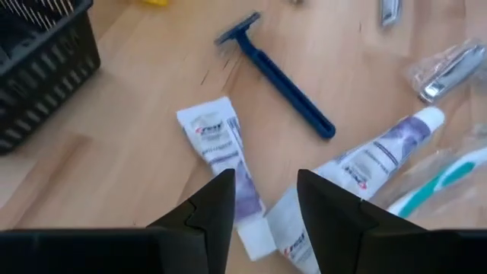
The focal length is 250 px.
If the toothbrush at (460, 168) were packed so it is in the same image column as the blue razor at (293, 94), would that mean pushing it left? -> yes
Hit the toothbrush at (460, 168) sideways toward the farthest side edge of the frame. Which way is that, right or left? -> left
